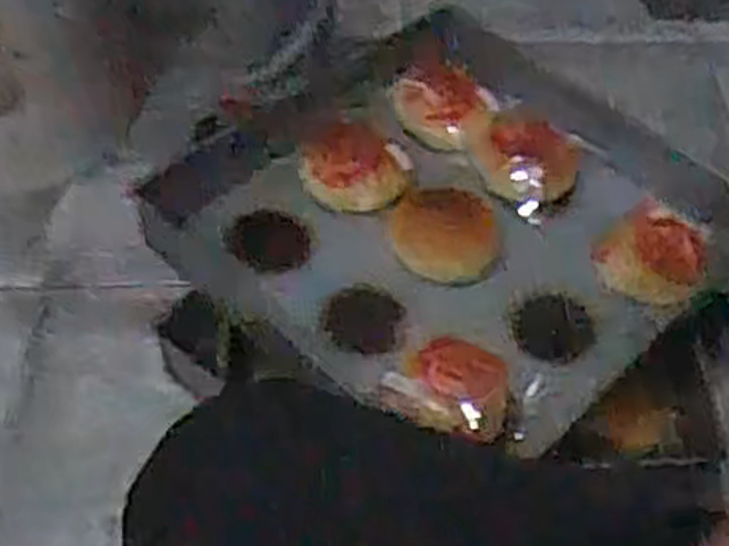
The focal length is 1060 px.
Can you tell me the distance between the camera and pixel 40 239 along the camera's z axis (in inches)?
47.81

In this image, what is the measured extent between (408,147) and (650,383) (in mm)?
320

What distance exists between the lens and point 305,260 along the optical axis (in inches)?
40.14

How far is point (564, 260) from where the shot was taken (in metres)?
1.012

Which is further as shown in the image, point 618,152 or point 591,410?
point 618,152

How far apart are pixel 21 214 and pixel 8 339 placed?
214 mm

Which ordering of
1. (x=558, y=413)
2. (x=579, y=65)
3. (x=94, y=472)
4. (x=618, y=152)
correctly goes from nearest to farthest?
(x=558, y=413) → (x=94, y=472) → (x=618, y=152) → (x=579, y=65)

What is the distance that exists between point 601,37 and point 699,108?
15.3 centimetres

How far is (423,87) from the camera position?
1.071 meters

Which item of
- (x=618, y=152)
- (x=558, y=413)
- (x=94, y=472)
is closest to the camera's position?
(x=558, y=413)

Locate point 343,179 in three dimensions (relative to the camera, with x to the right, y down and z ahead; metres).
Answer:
(-0.020, -0.089, 1.010)

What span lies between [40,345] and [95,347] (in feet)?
0.171

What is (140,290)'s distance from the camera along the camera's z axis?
1.095 meters

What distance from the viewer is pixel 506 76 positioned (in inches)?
42.93

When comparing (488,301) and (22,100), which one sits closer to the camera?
(488,301)

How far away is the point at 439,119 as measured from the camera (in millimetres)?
1092

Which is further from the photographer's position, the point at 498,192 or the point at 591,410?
the point at 498,192

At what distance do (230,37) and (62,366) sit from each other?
1.197ft

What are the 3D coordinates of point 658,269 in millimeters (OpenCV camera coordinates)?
(269, -3, 957)

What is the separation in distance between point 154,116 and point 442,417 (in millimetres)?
506

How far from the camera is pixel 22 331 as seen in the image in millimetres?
1076

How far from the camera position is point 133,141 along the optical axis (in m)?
1.200

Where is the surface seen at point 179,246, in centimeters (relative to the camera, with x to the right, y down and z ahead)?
(-17.0, -2.5, 99.8)
